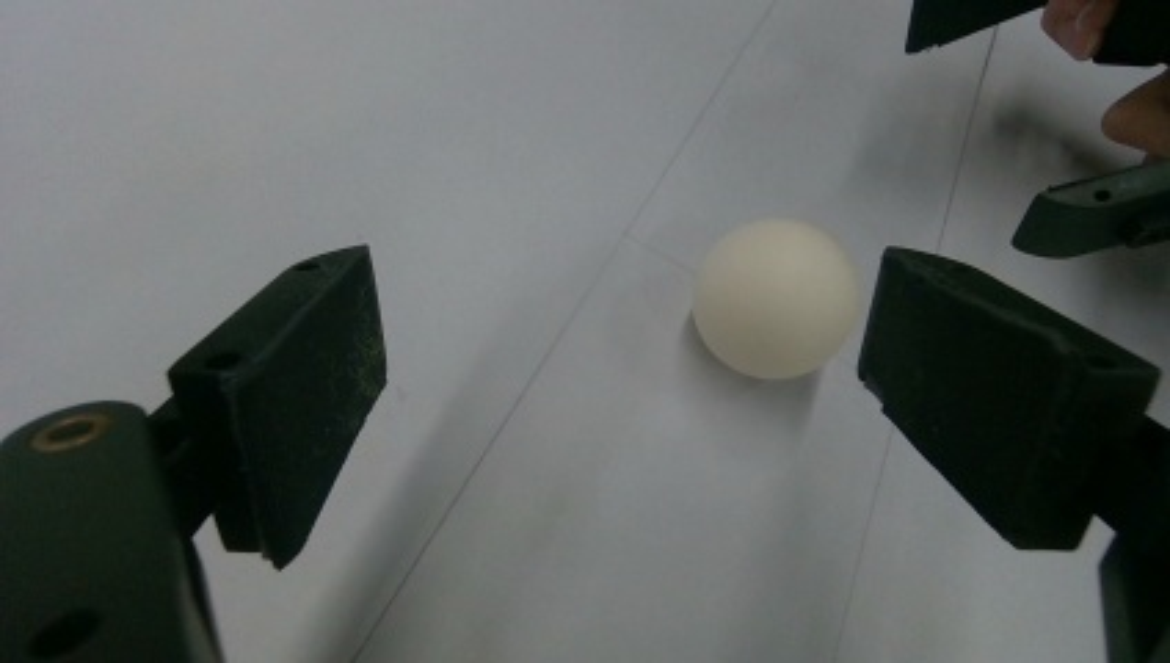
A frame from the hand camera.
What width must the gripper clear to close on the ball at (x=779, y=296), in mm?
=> around 39 mm
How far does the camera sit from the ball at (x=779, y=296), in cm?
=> around 13.4 cm
